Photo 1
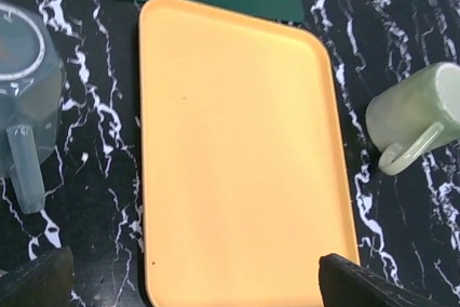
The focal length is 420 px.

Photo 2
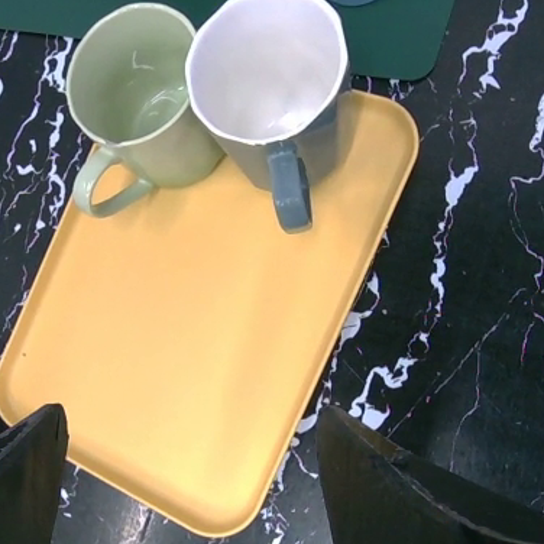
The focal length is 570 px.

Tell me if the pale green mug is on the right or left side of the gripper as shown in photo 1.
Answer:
Right.
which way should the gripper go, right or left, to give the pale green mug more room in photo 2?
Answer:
Right.
